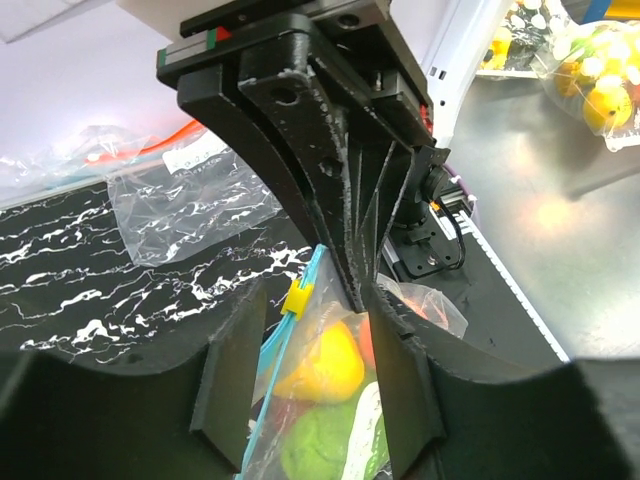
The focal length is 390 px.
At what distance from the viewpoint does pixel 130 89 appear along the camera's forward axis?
0.594 meters

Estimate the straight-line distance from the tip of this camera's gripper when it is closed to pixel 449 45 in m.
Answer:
0.336

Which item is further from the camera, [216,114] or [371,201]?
[371,201]

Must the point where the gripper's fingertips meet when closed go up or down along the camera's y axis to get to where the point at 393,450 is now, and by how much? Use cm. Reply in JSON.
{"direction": "down", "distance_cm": 3.5}

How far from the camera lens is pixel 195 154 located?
63.6 cm

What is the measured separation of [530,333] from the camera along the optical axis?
44.5 cm

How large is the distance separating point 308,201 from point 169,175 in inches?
20.53

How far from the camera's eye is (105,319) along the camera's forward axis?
1.602 feet

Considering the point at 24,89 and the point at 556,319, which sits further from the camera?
the point at 24,89

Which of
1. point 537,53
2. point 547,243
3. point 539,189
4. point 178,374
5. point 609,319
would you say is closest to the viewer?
point 178,374

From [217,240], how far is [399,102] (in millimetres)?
440

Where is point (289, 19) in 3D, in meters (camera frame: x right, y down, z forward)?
(-0.009, -0.061, 0.105)

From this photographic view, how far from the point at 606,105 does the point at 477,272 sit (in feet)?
1.053

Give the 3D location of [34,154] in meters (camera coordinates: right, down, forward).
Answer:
(-0.459, -0.143, 0.617)

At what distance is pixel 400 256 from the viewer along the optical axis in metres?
0.508

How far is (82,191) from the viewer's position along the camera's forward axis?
0.610 metres

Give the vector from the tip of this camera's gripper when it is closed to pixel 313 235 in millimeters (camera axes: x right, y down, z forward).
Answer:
(-1, -23, 16)

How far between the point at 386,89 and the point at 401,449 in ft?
0.380

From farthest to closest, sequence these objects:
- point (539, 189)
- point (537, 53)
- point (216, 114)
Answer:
1. point (537, 53)
2. point (539, 189)
3. point (216, 114)

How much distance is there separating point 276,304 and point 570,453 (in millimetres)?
462

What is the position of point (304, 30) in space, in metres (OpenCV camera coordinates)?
(-0.005, -0.058, 0.105)

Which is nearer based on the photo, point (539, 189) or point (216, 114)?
point (216, 114)

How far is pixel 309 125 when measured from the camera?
0.124 m

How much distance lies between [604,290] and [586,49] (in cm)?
36.8

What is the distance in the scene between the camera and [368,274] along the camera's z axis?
0.183m

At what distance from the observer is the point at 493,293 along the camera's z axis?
1.557ft

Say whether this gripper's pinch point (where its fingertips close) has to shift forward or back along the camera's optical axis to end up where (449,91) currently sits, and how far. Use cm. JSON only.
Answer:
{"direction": "forward", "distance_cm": 23.8}
